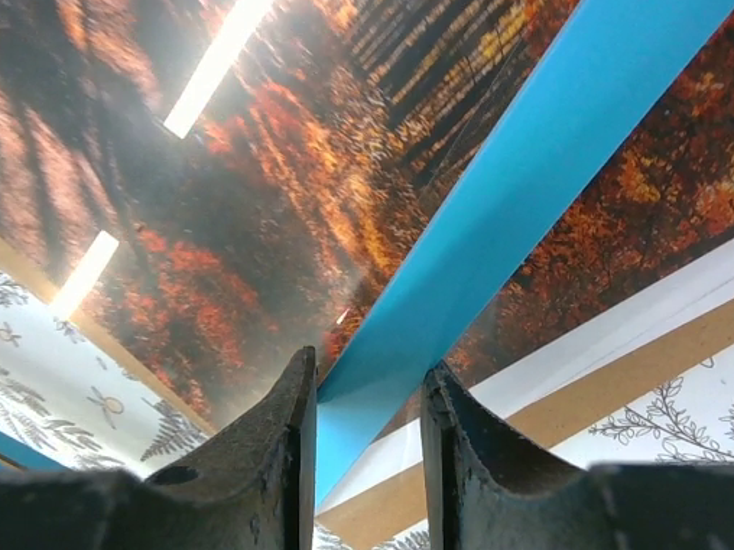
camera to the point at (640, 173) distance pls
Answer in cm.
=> In this image, the depth of the point at (640, 173) is roughly 14.7 cm.
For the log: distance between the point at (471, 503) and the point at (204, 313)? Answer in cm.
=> Between the point at (471, 503) and the point at (204, 313), the distance is 15.4 cm.
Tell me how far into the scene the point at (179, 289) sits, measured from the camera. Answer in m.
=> The point at (179, 289) appears at a camera distance of 0.197 m.
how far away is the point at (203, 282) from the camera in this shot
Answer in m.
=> Along the camera's viewing axis, the point at (203, 282) is 0.193 m out.
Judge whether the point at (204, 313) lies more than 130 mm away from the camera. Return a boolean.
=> true
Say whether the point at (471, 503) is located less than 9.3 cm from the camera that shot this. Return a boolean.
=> true
